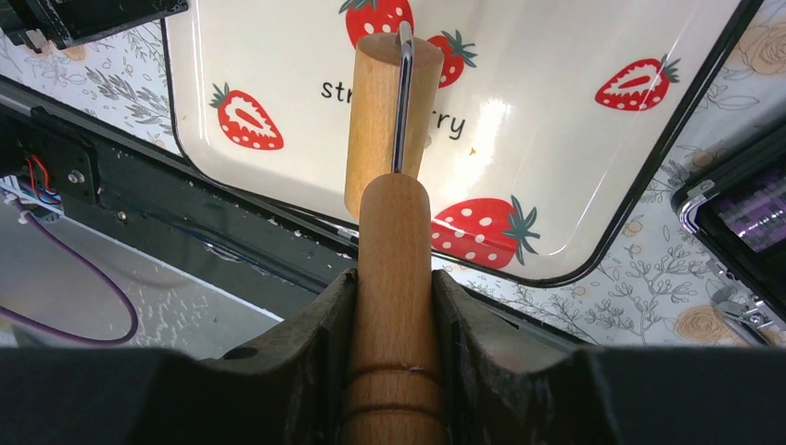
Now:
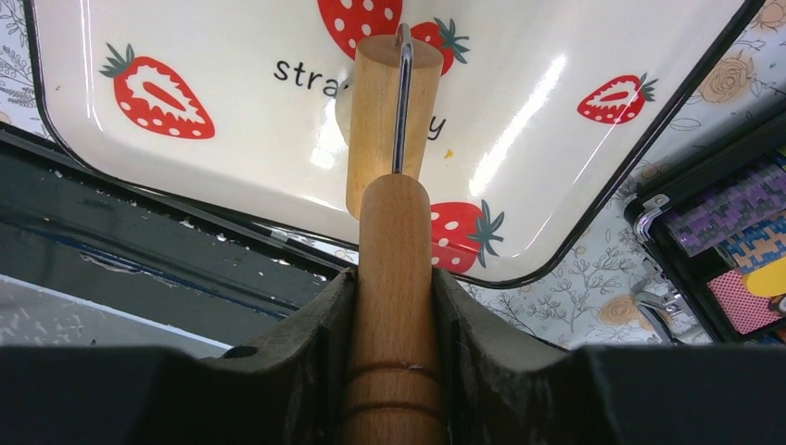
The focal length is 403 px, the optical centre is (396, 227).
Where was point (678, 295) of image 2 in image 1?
[760, 301]
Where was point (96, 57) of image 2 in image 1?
[207, 94]
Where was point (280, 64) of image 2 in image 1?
[325, 85]
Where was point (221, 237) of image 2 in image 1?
[298, 233]
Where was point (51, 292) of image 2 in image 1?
[188, 275]
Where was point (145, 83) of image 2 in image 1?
[237, 110]
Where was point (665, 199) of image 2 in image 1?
[711, 185]
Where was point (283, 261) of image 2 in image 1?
[346, 255]
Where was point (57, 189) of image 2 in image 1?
[190, 195]
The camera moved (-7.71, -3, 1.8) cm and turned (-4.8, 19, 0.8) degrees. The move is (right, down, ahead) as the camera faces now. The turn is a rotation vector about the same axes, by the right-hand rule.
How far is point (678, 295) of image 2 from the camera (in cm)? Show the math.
In image 1: (760, 301)
Lens distortion: small
Corrected for the turn = (760, 301) rotated by (4.8, -19, -0.8) degrees = (566, 252)
Disparity in x = 566 - 678 = -112 px
Pixels from centre = 566 - 396 = 170 px
Depth = (focal length · move right - pixels from centre · move ahead) / disparity = (403 · (-7.71) - 170 · 1.8) / (-112) = (-3107.13 - 306) / (-112) = -3413.13 / (-112) = 30.5 cm
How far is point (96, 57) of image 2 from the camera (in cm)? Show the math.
In image 1: (207, 94)
Lens distortion: small
Corrected for the turn = (207, 94) rotated by (4.8, -19, -0.8) degrees = (-11, 18)
Disparity in x = -11 - 96 = -107 px
Pixels from centre = -11 - 396 = -407 px
Depth = (focal length · move right - pixels from centre · move ahead) / disparity = (403 · (-7.71) - (-407) · 1.8) / (-107) = (-3107.13 - (-732.6)) / (-107) = -2374.53 / (-107) = 22.2 cm
